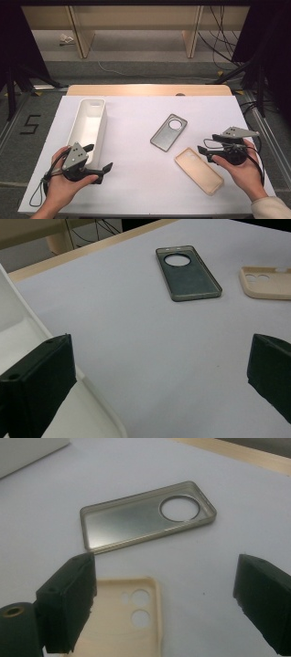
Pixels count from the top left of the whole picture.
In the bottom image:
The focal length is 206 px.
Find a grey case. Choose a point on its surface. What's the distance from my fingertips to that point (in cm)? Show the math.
Where the fingertips would meet: at (162, 563), depth ≈ 11.2 cm
Grey case: at (135, 523), depth ≈ 26.3 cm
Forward = object depth − fingertip depth = 26.3 − 11.2 = 15.1 cm
Right of the fingertips ≈ -2.2 cm
Down from the fingertips ≈ -4.2 cm
Distance = √(forward² + right² + down²) = √(15.1² + (-2.2)² + (-4.2)²) = 15.8 cm
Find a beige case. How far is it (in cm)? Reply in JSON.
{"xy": [126, 626], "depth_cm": 18.1}
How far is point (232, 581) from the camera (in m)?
0.205
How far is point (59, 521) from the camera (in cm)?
27.3
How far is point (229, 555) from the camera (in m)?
0.224
